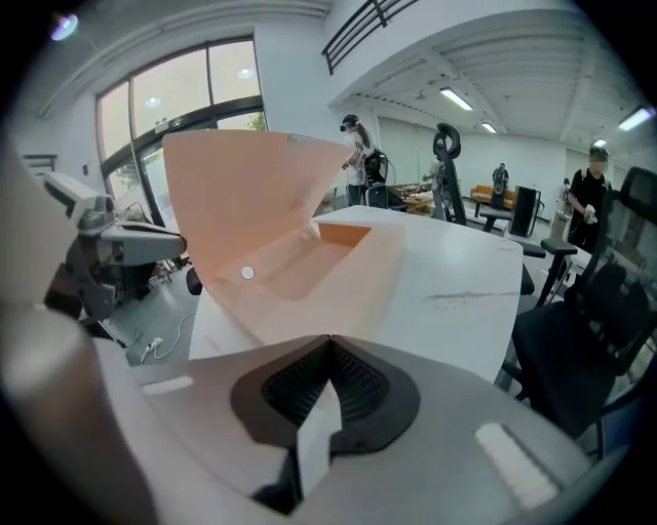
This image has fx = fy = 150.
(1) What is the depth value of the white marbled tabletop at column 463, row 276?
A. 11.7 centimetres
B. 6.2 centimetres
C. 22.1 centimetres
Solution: C.
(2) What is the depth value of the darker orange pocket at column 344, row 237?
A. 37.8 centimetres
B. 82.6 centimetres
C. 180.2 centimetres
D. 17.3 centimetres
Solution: A.
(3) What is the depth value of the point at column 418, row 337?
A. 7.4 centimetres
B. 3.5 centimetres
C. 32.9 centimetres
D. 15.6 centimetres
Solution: D.
